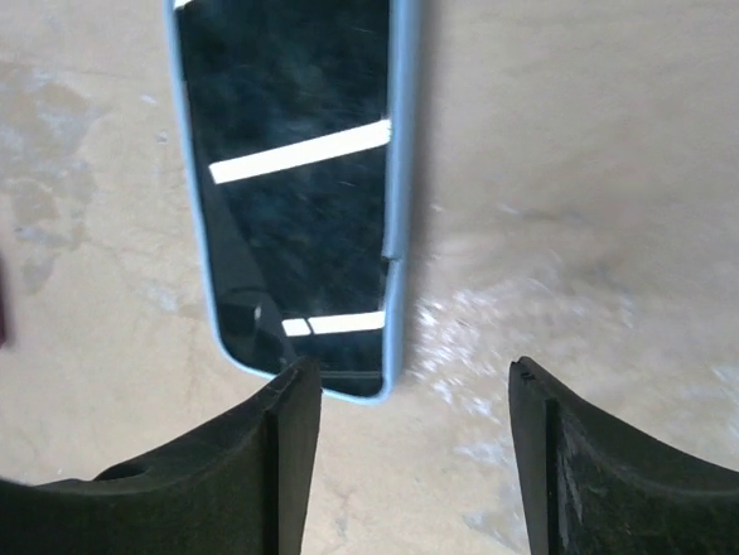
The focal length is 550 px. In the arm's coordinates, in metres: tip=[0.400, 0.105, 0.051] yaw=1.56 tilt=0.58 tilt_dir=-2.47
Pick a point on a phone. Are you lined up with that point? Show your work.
Phone: pixel (294, 70)
Spot straight below the gripper: (461, 309)
Gap right in the image ≈ -0.047 m
Gap up in the image ≈ 0.073 m
Image right, in the arm's axes = (cos(yaw), sin(yaw)) = (cos(1.56), sin(1.56)) = (0.011, 1.000)
Image up, in the arm's axes = (-sin(yaw), cos(yaw)) = (-1.000, 0.011)
Move = gap right × image right + gap up × image up = -0.047 × (0.011, 1.000) + 0.073 × (-1.000, 0.011) = (-0.074, -0.046) m
Target = tip + move = (0.400, 0.105) + (-0.074, -0.046) = (0.326, 0.059) m
Distance to move = √((-0.074)² + (-0.046)²) = 0.087 m
Lined up (within 0.02 m)? 0.087 ≥ 0.02, so no
